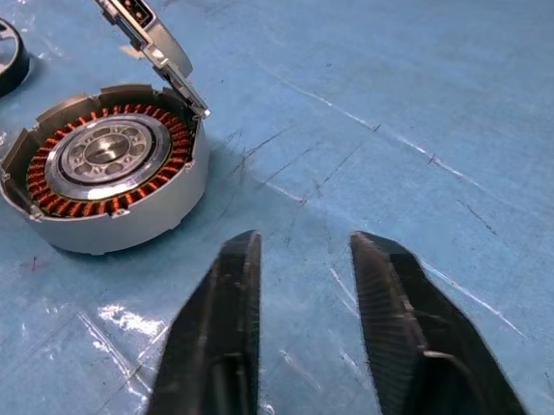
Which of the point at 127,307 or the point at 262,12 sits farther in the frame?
the point at 262,12

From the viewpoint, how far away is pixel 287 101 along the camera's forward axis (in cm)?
23.8

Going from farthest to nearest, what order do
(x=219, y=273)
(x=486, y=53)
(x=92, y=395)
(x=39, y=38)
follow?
(x=39, y=38)
(x=486, y=53)
(x=92, y=395)
(x=219, y=273)

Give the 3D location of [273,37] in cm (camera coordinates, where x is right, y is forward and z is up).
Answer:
(-0.2, 28.8, 12.9)

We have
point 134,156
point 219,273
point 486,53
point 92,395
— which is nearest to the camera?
point 219,273

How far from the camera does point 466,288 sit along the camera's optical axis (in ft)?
0.497

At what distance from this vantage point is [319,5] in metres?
0.318

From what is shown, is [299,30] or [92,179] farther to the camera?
[299,30]

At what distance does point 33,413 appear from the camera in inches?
5.01

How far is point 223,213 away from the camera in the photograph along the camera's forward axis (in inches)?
7.32

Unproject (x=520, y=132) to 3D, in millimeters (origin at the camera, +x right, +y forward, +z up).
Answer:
(131, 208, 40)

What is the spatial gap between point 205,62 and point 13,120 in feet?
0.437

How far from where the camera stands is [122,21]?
13.7 cm

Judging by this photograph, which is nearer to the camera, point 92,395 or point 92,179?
point 92,395

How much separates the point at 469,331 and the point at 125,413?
0.115 meters

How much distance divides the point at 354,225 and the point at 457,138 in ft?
0.272

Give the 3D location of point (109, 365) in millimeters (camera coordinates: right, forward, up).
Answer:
(-62, 137, -58)

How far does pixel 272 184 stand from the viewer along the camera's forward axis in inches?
7.71

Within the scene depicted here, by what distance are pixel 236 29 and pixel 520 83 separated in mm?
202

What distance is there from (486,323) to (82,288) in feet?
0.530

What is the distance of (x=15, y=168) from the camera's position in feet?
0.559

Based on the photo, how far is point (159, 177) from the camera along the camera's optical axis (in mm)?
165
